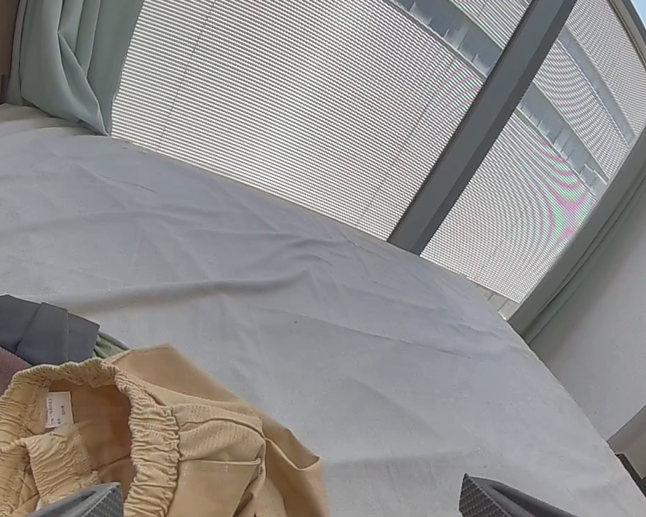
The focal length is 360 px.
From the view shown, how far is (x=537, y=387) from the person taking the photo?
998mm

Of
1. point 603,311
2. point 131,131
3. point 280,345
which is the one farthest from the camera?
point 603,311

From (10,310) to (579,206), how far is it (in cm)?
233.9

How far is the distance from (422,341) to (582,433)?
0.63 meters

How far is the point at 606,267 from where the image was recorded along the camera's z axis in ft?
5.85

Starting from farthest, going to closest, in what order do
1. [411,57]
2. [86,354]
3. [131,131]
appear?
[411,57], [131,131], [86,354]

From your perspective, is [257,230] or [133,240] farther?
[257,230]

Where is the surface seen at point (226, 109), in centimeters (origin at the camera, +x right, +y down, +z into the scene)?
(-30.5, -49.2, 112.7)

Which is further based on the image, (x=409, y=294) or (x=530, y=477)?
(x=409, y=294)

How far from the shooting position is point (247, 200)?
1.05 metres

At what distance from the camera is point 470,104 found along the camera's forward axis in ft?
4.77

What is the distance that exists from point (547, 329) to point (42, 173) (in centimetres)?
240.3

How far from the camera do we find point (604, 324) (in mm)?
1716

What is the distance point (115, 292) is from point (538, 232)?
6.519ft

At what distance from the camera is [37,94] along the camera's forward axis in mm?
770

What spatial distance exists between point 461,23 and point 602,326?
1658 mm

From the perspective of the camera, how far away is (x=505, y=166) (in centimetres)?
153.9

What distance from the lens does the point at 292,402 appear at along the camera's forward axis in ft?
1.44

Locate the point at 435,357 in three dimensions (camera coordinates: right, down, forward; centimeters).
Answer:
(25.2, 21.5, 77.5)

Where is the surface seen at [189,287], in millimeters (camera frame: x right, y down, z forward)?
(-200, 42, 522)

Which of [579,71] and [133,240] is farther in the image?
[579,71]

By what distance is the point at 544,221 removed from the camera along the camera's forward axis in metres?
1.78

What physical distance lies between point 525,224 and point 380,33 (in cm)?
116.0
